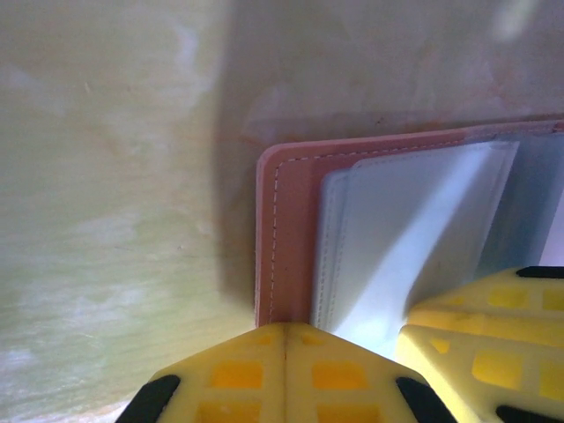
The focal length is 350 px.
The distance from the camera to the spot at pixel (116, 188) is 6.4 centimetres.
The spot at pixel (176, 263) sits 7.5 centimetres from the camera.
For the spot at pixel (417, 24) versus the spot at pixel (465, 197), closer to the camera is the spot at pixel (417, 24).
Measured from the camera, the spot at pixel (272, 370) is 6.7 centimetres away.
